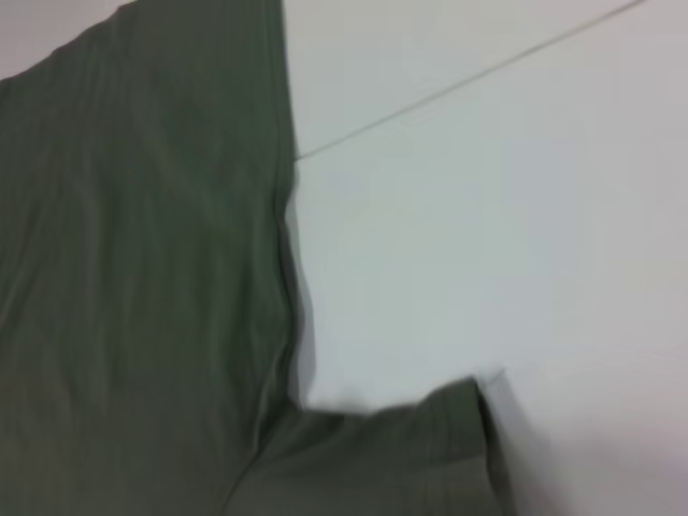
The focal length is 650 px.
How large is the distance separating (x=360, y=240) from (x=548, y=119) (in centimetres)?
10.8

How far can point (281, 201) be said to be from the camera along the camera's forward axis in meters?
0.378

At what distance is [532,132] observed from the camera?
31.2 cm

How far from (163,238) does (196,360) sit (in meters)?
0.101

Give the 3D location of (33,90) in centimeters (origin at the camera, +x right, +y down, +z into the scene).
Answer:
(-30.0, -16.2, 62.4)

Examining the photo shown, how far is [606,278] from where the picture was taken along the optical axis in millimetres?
260

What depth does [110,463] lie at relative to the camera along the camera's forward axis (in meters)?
0.345

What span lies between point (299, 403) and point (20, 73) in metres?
0.535

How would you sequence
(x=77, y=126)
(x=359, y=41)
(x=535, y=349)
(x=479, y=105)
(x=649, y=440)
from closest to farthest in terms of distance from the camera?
1. (x=649, y=440)
2. (x=535, y=349)
3. (x=479, y=105)
4. (x=359, y=41)
5. (x=77, y=126)

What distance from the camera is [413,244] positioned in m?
0.316

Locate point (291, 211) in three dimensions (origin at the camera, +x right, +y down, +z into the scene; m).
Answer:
(-0.033, -0.029, 0.370)

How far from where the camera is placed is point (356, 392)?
29.3 centimetres

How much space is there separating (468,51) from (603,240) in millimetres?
146

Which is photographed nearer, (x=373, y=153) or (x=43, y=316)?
(x=373, y=153)

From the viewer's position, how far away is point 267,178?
1.291 ft

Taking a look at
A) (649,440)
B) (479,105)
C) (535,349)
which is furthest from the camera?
(479,105)

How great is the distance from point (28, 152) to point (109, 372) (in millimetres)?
280

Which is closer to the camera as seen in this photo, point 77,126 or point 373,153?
point 373,153

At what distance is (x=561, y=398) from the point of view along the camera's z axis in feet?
0.812

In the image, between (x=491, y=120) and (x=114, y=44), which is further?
(x=114, y=44)

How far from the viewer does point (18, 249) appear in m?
0.496

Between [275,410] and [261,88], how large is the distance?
0.230m

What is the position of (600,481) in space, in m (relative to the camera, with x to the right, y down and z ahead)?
(0.087, 0.076, 0.228)
